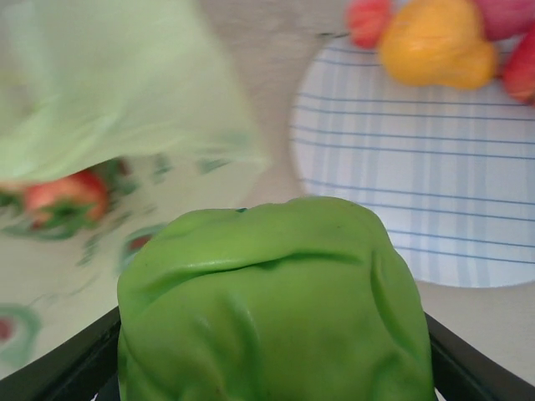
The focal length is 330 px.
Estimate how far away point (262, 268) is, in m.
0.07
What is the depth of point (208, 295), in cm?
6.7
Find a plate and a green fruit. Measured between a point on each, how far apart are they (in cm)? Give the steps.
Plate: at (392, 167), depth ≈ 26.7 cm
Green fruit: at (272, 301), depth ≈ 6.6 cm
Difference across the image ≈ 11.2 cm
Depth difference = 26.7 − 6.6 = 20.1 cm
Distance = √(difference across the image² + depth difference²) = √(11.2² + 20.1²) = 23.0 cm
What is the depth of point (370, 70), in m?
0.29
